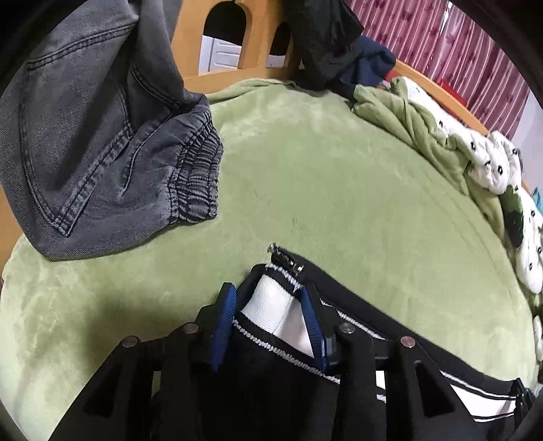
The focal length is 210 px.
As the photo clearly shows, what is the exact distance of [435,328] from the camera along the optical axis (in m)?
0.159

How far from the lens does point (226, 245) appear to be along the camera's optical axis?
173 mm

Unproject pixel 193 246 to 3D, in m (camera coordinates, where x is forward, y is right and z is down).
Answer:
(0.164, -0.061, 0.008)

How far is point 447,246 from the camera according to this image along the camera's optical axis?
0.811ft

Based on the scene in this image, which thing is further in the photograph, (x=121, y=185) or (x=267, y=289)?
(x=121, y=185)

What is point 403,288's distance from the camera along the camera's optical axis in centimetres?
18.3

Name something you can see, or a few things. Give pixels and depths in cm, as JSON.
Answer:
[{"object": "green blanket", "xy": [339, 190], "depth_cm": 25.1}]

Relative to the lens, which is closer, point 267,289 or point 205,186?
point 267,289

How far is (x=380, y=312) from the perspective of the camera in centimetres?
13.7

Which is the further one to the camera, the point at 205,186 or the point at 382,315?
the point at 205,186

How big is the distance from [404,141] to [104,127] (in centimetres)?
67.1

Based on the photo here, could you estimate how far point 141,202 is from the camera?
6.20 inches

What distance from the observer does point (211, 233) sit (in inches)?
6.92

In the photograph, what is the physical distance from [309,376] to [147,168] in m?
0.228

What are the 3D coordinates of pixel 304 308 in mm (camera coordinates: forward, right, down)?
(108, 20, 39)

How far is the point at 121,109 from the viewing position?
15.6 cm

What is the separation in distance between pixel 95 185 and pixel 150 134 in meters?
0.086

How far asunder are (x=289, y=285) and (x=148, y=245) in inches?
4.54
